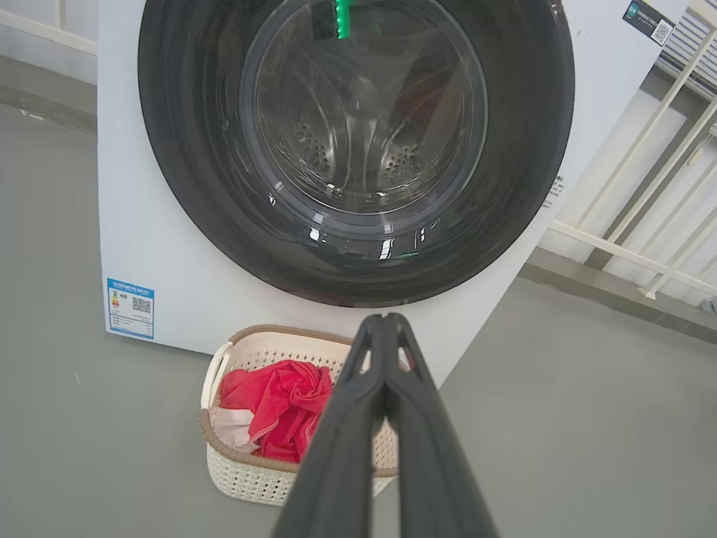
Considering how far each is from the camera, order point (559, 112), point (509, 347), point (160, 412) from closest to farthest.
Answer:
point (559, 112) → point (160, 412) → point (509, 347)

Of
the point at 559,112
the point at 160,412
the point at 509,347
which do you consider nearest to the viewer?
the point at 559,112

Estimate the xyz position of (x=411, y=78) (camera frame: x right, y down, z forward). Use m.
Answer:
(0.066, -0.232, 0.451)

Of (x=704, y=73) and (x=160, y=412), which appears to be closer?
(x=160, y=412)

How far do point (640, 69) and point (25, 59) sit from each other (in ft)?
6.117

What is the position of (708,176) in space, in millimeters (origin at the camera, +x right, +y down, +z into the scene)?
(1544, -416, 1447)

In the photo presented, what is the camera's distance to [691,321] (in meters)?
1.606

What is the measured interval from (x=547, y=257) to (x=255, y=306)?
149.0 cm

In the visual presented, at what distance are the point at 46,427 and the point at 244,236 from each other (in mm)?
376

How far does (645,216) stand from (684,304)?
0.576m

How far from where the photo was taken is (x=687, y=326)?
1.623 meters

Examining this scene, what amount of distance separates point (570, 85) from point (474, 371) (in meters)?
0.691

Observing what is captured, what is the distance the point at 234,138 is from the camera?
47.3 cm

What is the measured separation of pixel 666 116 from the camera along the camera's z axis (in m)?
1.421

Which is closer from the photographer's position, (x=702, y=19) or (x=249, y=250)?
(x=249, y=250)

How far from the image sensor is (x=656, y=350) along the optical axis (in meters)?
1.375

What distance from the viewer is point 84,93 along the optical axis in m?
1.357

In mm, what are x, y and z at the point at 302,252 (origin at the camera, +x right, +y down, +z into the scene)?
(-76, -22, 522)

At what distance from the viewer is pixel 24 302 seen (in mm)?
672

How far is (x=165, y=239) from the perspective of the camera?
1.795 feet

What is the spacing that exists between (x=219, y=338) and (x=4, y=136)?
1.044 metres

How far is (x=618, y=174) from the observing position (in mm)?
1407

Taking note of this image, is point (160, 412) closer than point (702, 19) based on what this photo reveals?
Yes
